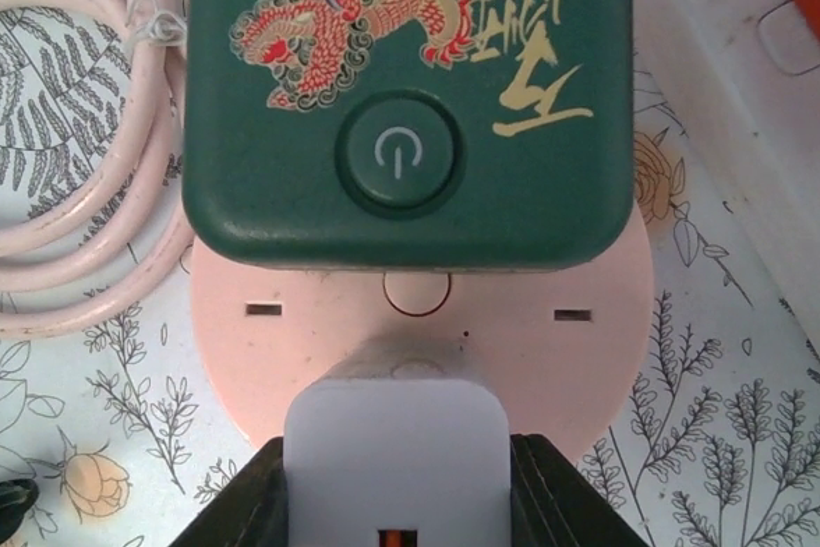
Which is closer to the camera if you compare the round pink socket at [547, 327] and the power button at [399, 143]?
The power button.
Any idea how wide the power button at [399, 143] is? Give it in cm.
Approximately 1.3 centimetres.
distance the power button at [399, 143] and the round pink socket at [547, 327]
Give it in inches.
~2.8 inches
